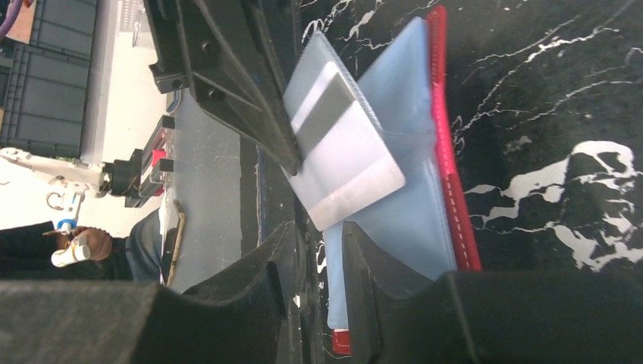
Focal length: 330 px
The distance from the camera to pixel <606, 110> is 13.6 centimeters.
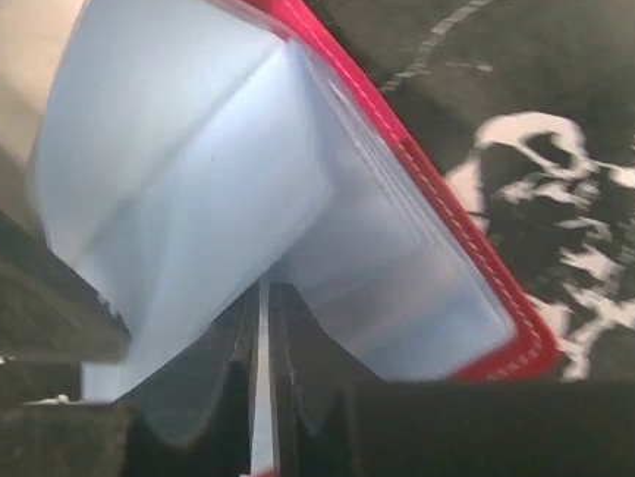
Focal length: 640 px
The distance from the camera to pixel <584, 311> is 13.9 centimeters.
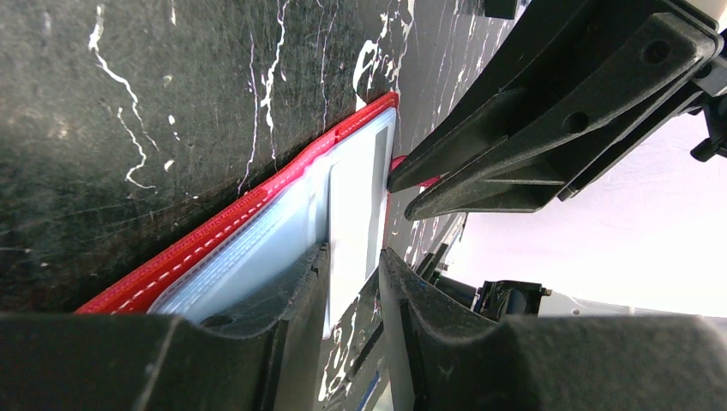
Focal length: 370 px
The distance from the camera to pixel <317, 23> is 10.7 centimeters.
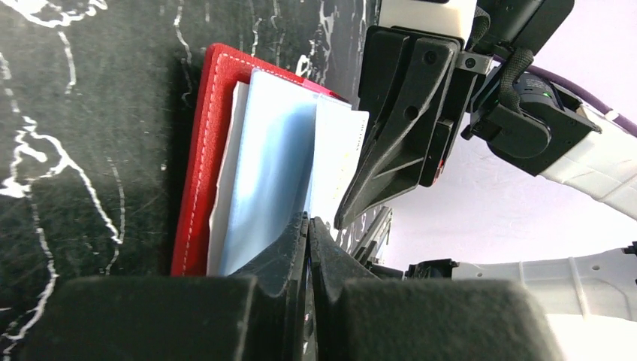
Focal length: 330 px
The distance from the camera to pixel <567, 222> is 63.5 centimeters.
